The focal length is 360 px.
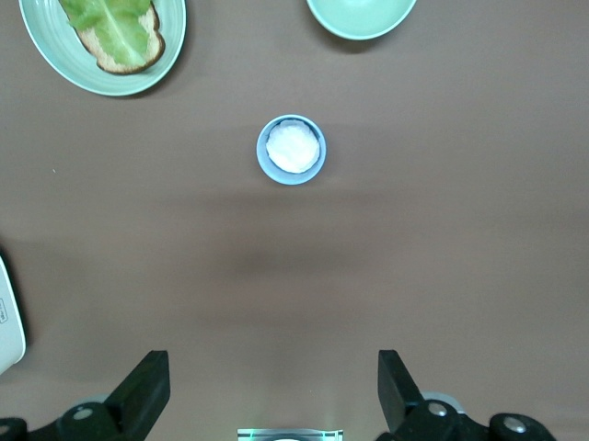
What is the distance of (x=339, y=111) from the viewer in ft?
1.61

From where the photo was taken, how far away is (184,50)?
0.47m

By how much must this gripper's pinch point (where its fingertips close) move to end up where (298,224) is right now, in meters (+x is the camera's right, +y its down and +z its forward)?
(0.012, -0.062, 0.375)

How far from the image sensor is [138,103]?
1.595ft

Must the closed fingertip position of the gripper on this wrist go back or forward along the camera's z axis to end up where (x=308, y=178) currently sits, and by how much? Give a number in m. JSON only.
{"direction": "forward", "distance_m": 0.323}

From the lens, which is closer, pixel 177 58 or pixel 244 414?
pixel 177 58

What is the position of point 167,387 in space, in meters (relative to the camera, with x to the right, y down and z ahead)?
(-0.055, 0.069, 0.150)

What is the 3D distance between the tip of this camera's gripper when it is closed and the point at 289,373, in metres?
0.50

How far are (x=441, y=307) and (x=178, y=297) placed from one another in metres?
0.43

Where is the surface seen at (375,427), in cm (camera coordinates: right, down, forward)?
(14.4, 37.8, 65.6)

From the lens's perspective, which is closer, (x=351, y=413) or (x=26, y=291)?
(x=26, y=291)

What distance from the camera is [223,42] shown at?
0.47 m

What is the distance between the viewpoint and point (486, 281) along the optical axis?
1.864 feet

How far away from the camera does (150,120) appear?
0.49 meters

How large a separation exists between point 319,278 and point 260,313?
0.11 metres

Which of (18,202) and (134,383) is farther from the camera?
(18,202)

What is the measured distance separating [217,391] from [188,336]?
0.12 metres

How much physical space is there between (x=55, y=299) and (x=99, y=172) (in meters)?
0.23

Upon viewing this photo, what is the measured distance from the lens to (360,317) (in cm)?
58.7

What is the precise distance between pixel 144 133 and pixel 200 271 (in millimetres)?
221

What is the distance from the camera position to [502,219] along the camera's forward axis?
53.7 cm

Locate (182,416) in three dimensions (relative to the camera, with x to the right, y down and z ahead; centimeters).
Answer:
(-21.0, 35.2, 64.8)

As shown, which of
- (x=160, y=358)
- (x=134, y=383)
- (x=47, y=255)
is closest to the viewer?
(x=134, y=383)

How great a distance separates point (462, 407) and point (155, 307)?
1.871 feet

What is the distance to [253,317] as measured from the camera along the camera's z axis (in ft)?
1.92

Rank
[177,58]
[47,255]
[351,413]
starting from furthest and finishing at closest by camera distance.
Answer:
[351,413], [47,255], [177,58]

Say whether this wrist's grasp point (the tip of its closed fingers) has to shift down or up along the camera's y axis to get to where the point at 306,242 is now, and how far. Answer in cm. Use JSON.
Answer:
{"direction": "up", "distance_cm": 3.5}
